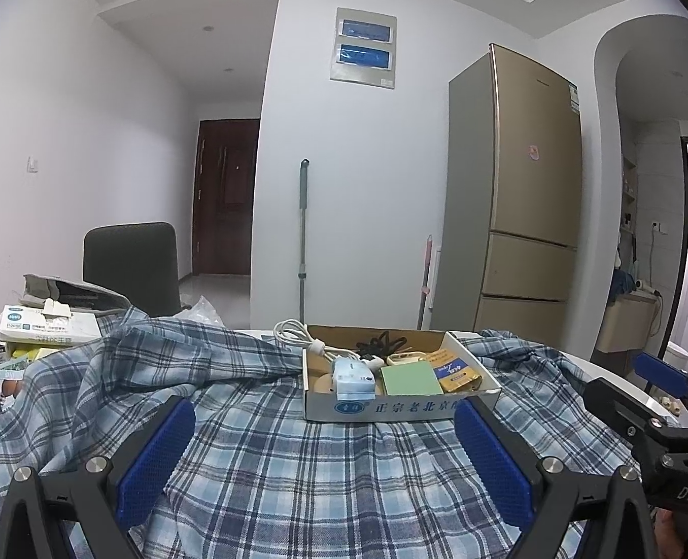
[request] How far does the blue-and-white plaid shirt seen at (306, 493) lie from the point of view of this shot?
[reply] Its depth is about 21.2 centimetres.
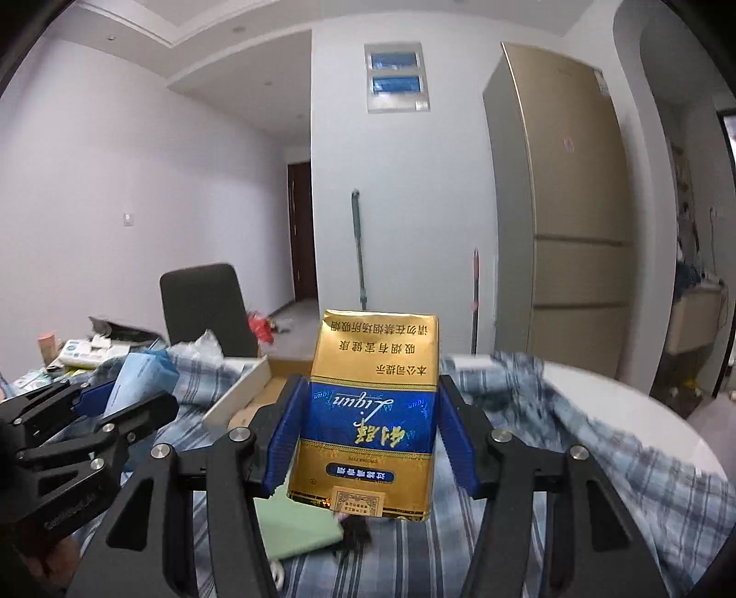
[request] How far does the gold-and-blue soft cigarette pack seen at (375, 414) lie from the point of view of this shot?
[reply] Its depth is about 10.4 centimetres.
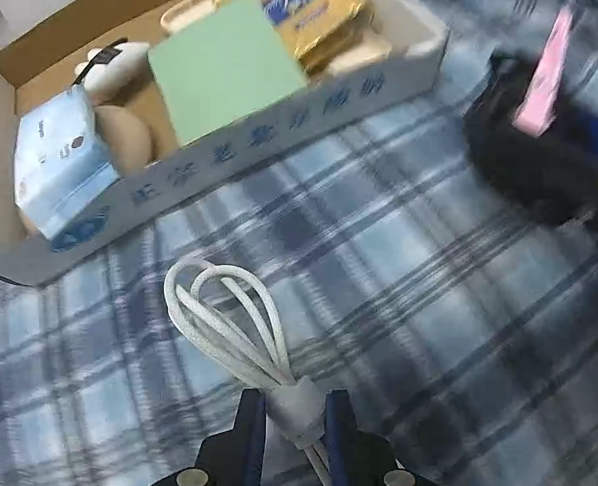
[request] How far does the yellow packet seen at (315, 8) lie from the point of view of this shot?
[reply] Its depth is about 19.8 centimetres.
